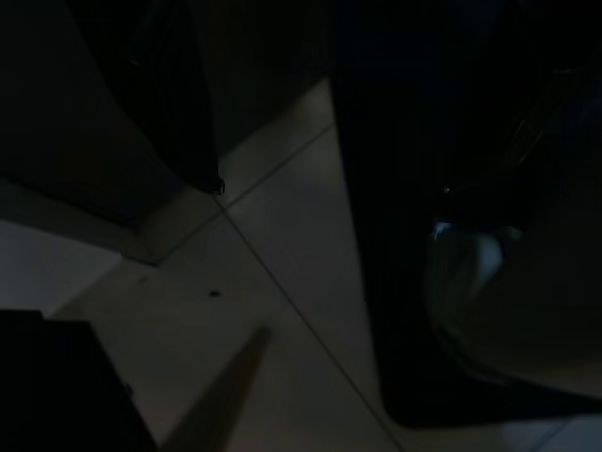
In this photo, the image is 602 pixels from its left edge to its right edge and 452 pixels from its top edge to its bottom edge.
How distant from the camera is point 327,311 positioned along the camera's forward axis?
68.7cm

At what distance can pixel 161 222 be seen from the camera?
77.1cm

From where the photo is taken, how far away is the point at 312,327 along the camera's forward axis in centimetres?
68.4

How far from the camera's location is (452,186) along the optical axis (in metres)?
0.111

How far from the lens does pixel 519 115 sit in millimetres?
76

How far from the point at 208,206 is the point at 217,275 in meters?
0.146

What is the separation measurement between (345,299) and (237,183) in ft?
1.062

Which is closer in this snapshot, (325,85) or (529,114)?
(529,114)

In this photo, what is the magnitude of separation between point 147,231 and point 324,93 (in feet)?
1.566

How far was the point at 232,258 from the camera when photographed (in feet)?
2.406

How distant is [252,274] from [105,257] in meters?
0.259

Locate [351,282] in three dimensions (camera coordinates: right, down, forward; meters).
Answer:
(0.091, 0.093, 0.692)

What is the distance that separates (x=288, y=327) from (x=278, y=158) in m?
0.341

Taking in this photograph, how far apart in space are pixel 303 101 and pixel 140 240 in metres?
0.451

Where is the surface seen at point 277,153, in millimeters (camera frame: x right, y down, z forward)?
(-53, -166, 777)

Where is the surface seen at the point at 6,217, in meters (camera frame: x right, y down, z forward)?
(-0.359, -0.018, 0.442)

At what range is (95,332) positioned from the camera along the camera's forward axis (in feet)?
2.387

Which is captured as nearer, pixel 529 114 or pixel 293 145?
pixel 529 114

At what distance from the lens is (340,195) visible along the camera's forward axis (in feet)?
2.415

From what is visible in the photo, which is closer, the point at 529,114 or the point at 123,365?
the point at 529,114

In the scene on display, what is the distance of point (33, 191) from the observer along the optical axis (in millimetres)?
527
